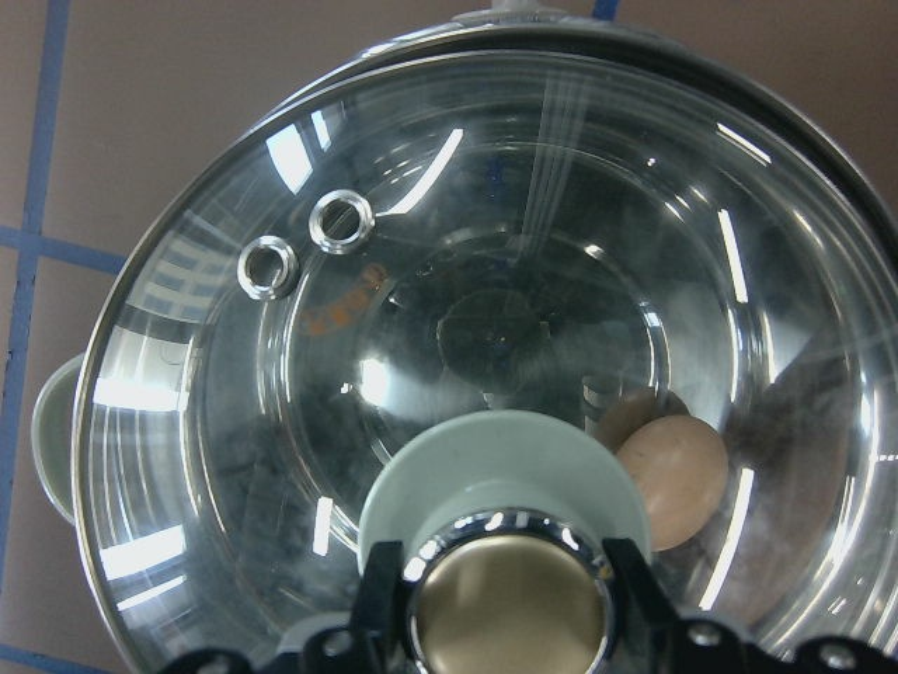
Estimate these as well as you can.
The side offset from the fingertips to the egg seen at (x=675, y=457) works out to 7.5 centimeters to the right.
